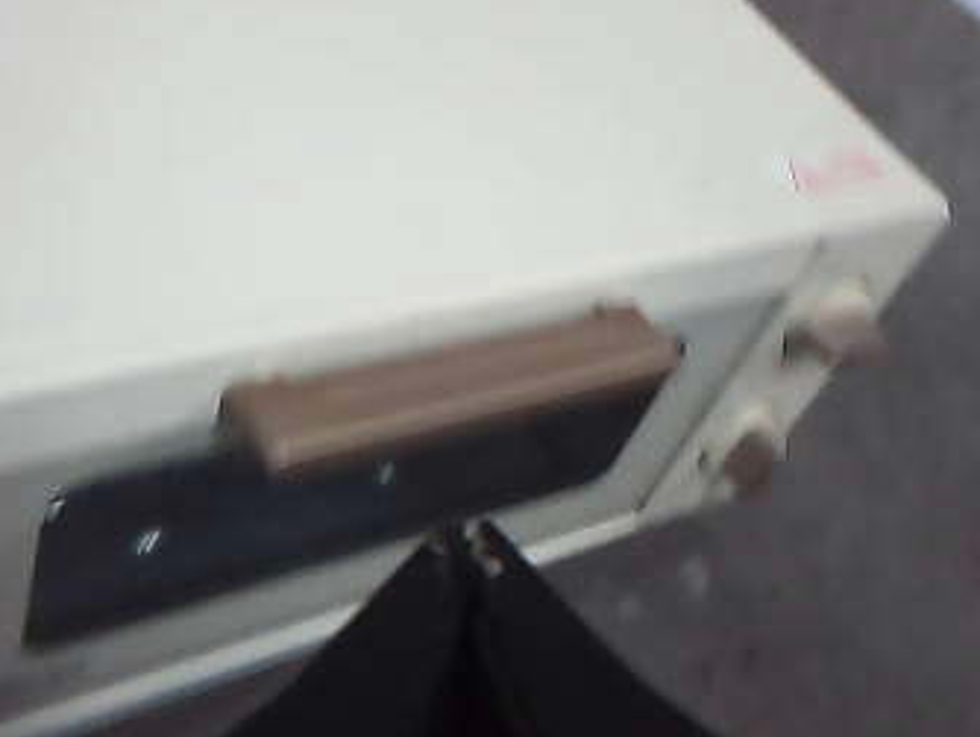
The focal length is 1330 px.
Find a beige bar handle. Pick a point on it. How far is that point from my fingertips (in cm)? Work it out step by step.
Where the fingertips would meet: pixel (475, 620), depth ≈ 12.3 cm
Beige bar handle: pixel (453, 389), depth ≈ 35.8 cm
Forward = object depth - fingertip depth = 35.8 - 12.3 = 23.5 cm
Right of the fingertips ≈ -0.4 cm
Down from the fingertips ≈ -0.6 cm
Distance = sqrt(forward^2 + right^2 + down^2) = sqrt(23.5^2 + (-0.4)^2 + (-0.6)^2) = 23.5 cm
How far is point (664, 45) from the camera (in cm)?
50.0
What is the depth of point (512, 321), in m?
0.38
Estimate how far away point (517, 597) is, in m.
0.11
